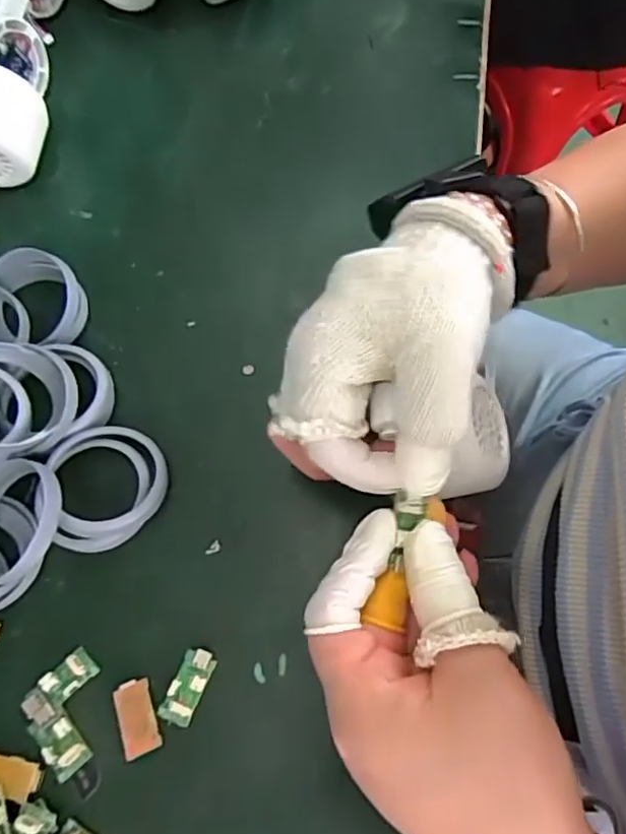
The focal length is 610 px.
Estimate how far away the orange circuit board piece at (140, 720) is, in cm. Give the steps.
Opposite edges: (129, 680), (144, 755)
Physical size ≈ 3.6 cm
Apparent size = √((144 - 129)² + (755 - 680)²) = 76 px
Distance from the camera = focal length × physical size / apparent size = 610 × 3.6 / 76 = 28.9 cm
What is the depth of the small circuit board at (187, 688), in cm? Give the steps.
Opposite edges: (205, 648), (170, 724)
Physical size ≈ 4.0 cm
Apparent size = √((205 - 170)² + (724 - 648)²) = 84 px
Distance from the camera = focal length × physical size / apparent size = 610 × 4.0 / 84 = 29.0 cm
